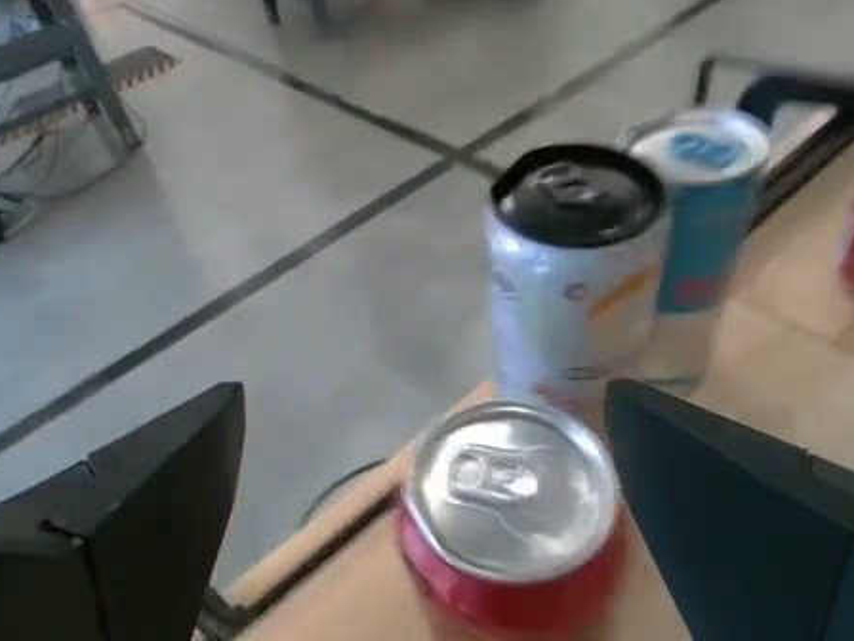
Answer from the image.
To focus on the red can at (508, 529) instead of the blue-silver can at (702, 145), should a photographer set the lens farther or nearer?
nearer
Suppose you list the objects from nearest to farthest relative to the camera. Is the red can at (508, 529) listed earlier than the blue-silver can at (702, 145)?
yes
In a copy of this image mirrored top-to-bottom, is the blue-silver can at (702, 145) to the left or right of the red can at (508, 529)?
right
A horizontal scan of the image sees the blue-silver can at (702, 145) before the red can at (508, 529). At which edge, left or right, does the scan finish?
left
